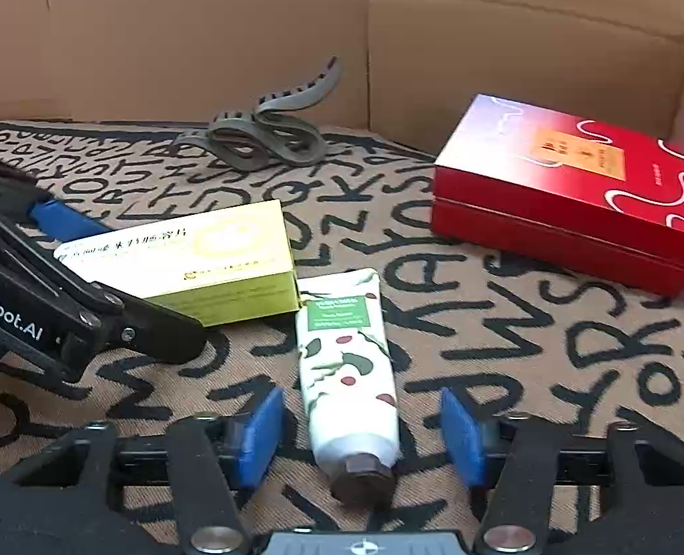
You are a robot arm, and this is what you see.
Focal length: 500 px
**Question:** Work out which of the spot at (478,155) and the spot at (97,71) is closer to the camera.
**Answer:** The spot at (478,155)

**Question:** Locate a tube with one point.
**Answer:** (348,370)

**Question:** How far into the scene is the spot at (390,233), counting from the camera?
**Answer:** 0.255 meters

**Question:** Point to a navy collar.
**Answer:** No navy collar in view

